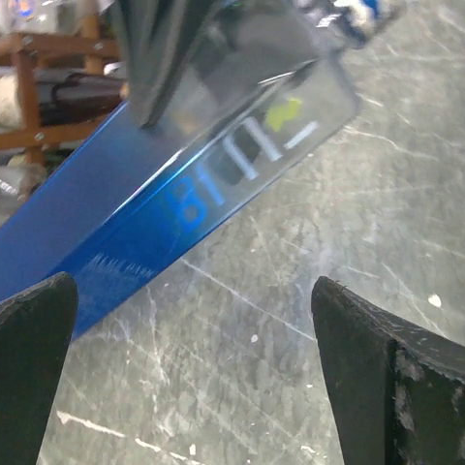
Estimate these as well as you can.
How far left or right of the fingertips is the rack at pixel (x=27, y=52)?
Answer:
left: 20.1 cm
Would a 90 cm advance of the TCP along its approach vector fall short of the rack?
Answer:
no
